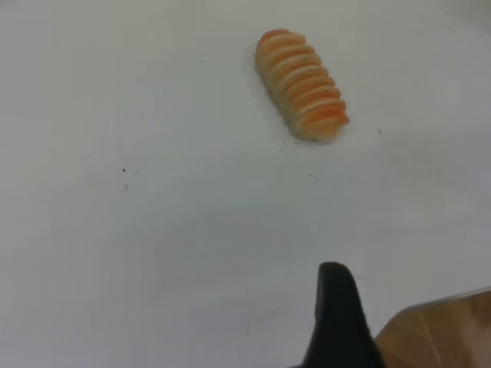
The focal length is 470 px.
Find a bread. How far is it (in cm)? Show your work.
Pixel: (305, 95)
Edges: (274, 100), (325, 69)
Size in pixels = √((325 − 274)² + (100 − 69)²) = 60 px
Actual size ≈ 6.3 cm
Distance from the camera = focal length × actual size / size in pixels = 470 × 6.3 / 60 = 49.4 cm
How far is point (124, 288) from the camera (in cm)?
43.2
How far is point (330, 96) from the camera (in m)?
0.478
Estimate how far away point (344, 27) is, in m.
0.572
